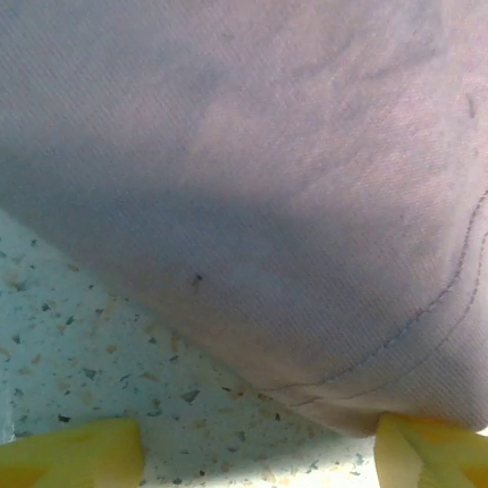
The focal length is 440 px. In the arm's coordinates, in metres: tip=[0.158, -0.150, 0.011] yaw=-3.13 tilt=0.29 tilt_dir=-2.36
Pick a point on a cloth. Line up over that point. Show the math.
Cloth: pixel (322, 184)
Spot straight below the gripper: (251, 426)
Offset right in the picture ≈ 0.012 m
Offset up in the picture ≈ 0.052 m
Picture right, in the arm's axes = (cos(yaw), sin(yaw)) = (cos(-3.13), sin(-3.13)) = (-1.000, -0.012)
Picture up, in the arm's axes = (-sin(yaw), cos(yaw)) = (0.012, -1.000)
Move = offset right × picture right + offset up × picture up = 0.012 × (-1.000, -0.012) + 0.052 × (0.012, -1.000) = (-0.011, -0.052) m
Goal = tip + move = (0.158, -0.150) + (-0.011, -0.052) = (0.147, -0.202) m
Length of the move = √((-0.011)² + (-0.052)²) = 0.053 m
Already lined up (within 0.02 m)? 0.053 ≥ 0.02, so no
